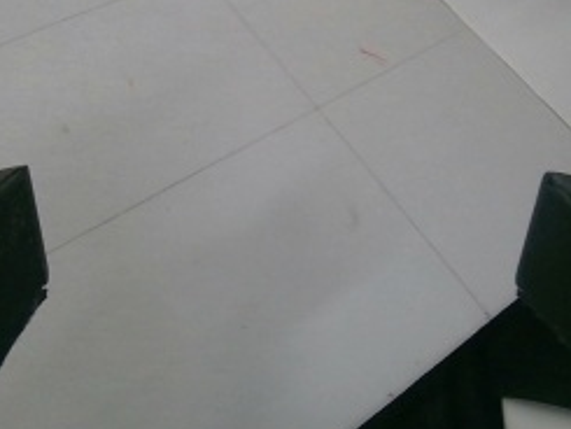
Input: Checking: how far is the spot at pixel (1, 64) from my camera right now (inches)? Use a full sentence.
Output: The spot at pixel (1, 64) lies at roughly 7.8 inches from the camera.
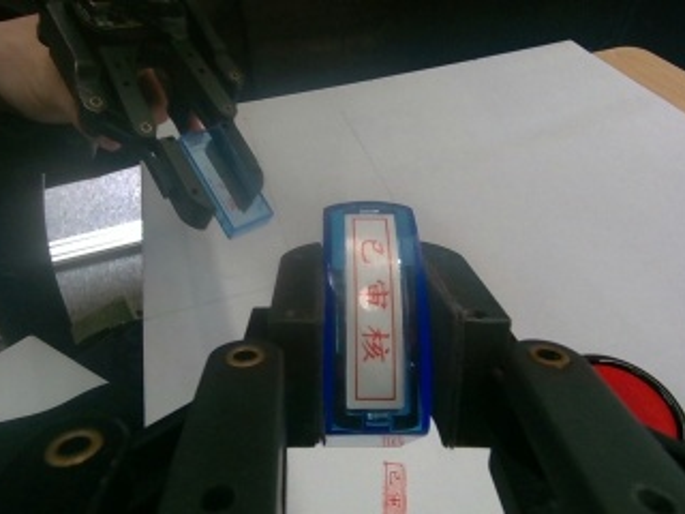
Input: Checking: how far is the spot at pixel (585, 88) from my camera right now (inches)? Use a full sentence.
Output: The spot at pixel (585, 88) lies at roughly 18.6 inches from the camera.
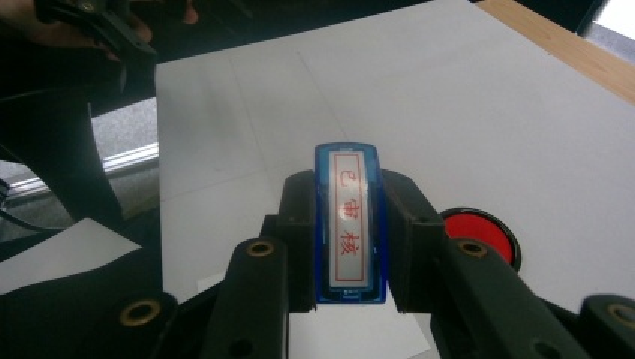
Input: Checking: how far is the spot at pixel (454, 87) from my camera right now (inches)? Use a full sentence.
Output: The spot at pixel (454, 87) lies at roughly 15.3 inches from the camera.
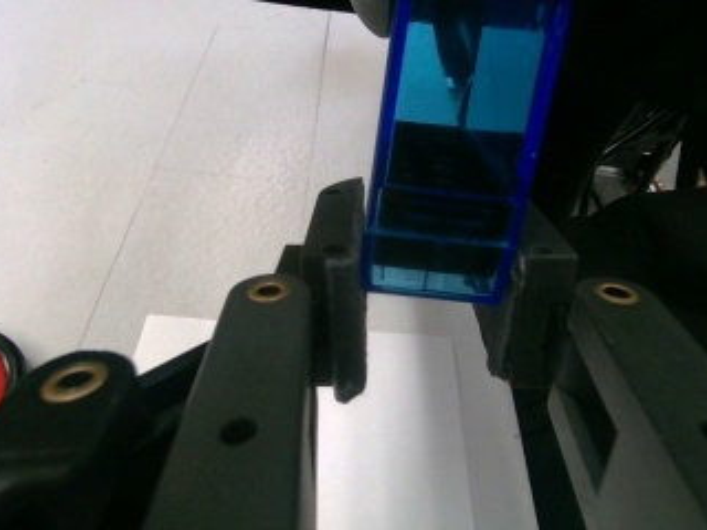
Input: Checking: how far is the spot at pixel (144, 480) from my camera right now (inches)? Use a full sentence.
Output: The spot at pixel (144, 480) lies at roughly 2.5 inches from the camera.
